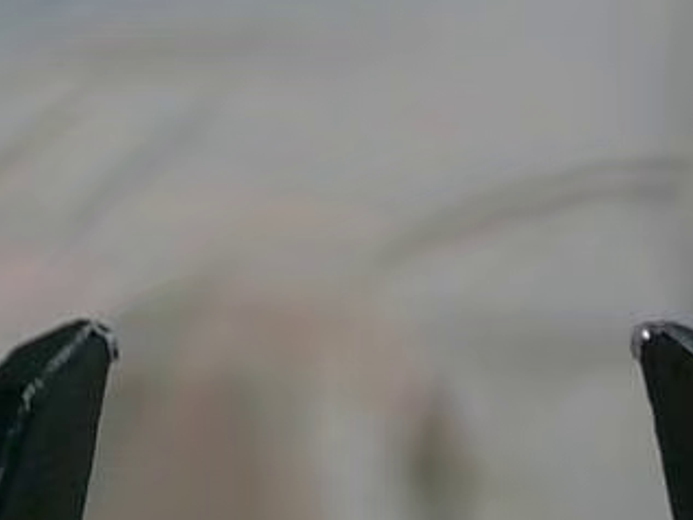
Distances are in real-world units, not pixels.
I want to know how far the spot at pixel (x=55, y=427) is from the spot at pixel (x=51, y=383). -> 4 mm
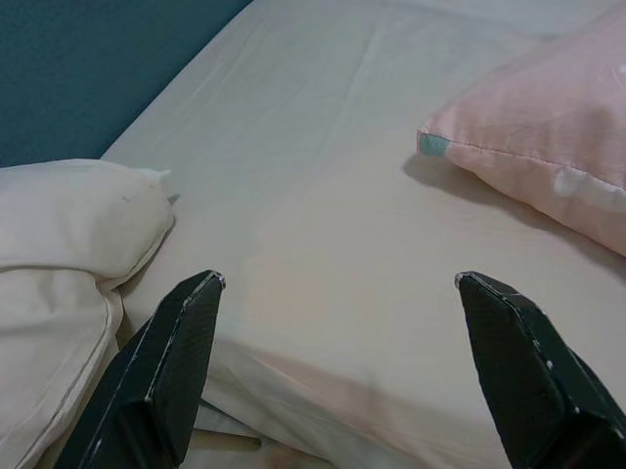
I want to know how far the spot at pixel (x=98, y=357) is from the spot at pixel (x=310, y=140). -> 332 mm
